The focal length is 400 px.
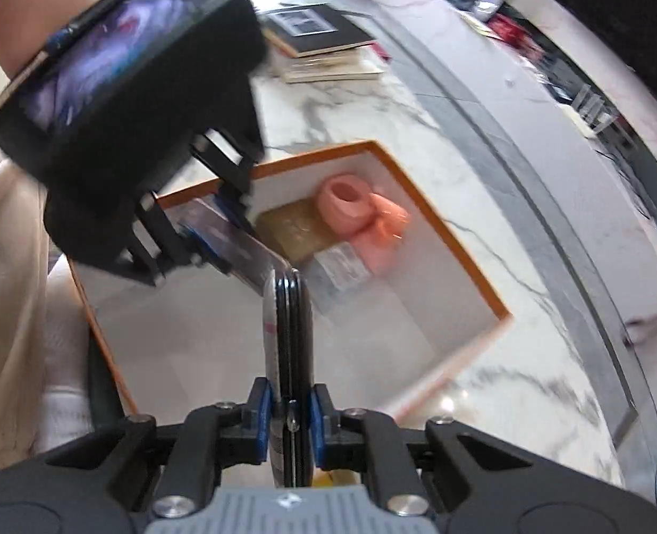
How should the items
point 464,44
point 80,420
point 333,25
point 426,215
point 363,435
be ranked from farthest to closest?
point 464,44
point 333,25
point 426,215
point 80,420
point 363,435

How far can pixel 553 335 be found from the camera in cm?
51.6

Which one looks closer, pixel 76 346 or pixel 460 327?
pixel 76 346

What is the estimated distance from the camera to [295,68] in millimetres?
594

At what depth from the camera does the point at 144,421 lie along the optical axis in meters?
0.081

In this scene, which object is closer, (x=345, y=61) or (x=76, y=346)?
(x=76, y=346)

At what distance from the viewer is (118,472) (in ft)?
0.192

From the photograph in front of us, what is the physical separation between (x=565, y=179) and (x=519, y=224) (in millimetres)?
440

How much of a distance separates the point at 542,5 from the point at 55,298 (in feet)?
7.538

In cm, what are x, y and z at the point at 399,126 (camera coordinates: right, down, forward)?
(12.0, -23.2, 62.8)

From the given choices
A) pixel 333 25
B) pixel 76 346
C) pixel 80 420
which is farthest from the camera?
pixel 333 25

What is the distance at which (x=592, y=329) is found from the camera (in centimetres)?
125.2

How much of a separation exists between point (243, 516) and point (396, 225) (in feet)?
1.066

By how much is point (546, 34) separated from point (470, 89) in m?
0.552

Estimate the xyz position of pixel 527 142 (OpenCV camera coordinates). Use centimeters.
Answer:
(93.3, -59.1, 163.8)

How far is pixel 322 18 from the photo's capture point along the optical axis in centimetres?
64.9

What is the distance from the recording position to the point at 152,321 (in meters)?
0.330

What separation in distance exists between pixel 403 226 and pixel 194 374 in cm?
22.6

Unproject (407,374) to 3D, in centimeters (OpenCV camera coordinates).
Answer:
(8.2, 10.8, 39.1)

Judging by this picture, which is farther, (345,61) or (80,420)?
(345,61)

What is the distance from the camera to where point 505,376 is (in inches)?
17.45

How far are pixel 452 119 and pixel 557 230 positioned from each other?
639mm

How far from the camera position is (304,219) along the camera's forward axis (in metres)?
0.387
